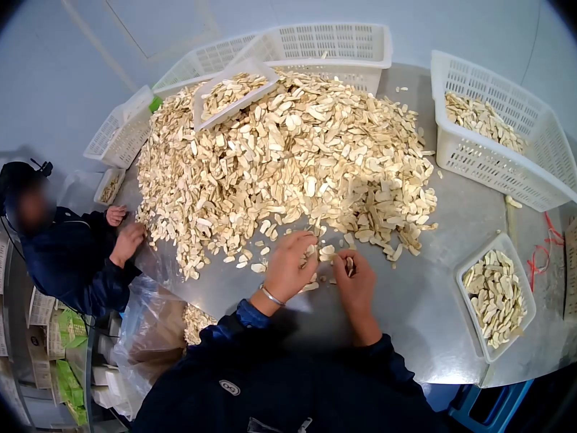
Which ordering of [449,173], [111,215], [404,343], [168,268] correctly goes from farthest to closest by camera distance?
1. [111,215]
2. [168,268]
3. [449,173]
4. [404,343]

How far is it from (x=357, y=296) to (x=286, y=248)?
0.497 feet

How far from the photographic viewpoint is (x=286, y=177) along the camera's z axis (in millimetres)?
487

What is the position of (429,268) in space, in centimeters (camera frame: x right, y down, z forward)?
(31.5, 11.7, 41.0)

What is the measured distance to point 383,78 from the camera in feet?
2.35

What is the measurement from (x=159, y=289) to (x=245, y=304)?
0.57 meters

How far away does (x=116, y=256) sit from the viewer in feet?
1.84

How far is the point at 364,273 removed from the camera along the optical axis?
37.1 centimetres

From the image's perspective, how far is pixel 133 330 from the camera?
2.028 ft

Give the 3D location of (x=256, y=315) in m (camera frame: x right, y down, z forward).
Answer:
(-0.056, 0.172, 0.354)

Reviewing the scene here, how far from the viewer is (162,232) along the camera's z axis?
0.65 metres

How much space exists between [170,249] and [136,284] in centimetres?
30.8

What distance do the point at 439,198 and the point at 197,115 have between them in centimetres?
61.7

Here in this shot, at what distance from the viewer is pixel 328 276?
47.4 cm

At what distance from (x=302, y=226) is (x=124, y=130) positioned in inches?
42.33

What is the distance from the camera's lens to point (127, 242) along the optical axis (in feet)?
1.96

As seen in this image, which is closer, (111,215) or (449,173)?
(449,173)

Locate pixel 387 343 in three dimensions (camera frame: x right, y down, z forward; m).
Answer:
(0.186, 0.239, 0.334)

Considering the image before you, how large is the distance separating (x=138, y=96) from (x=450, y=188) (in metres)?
1.41

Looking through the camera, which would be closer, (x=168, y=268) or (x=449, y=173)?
(x=449, y=173)

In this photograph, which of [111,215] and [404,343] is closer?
[404,343]

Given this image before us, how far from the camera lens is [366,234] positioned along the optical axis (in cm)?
48.0

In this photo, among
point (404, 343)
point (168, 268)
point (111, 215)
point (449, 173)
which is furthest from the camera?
point (111, 215)
